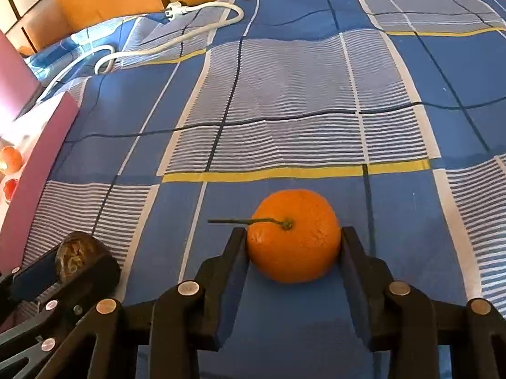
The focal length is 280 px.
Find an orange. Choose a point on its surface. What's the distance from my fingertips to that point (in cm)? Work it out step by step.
Where the fingertips would meet: at (294, 237), depth: about 12.9 cm
Orange: at (297, 254), depth: about 9.9 cm
Forward = object depth - fingertip depth = 9.9 - 12.9 = -3.0 cm
Right of the fingertips: about 0.1 cm
Down from the fingertips: about -0.2 cm
Straight-line distance = sqrt(forward^2 + right^2 + down^2) = sqrt((-3.0)^2 + 0.1^2 + (-0.2)^2) = 3.0 cm
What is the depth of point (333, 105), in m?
0.187
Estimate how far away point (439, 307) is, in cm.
7.1
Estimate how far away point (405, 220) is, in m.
0.126
